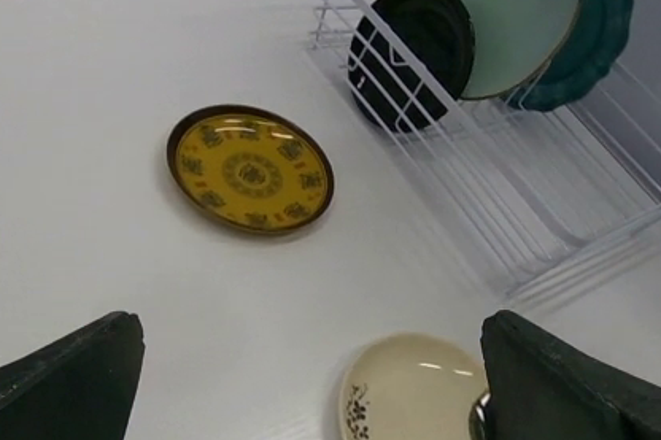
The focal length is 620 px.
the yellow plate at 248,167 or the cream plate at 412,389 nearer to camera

cream plate

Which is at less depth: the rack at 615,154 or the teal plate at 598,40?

teal plate

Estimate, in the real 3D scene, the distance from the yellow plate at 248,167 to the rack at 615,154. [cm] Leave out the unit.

52.4

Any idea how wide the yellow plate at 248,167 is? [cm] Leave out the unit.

14.9

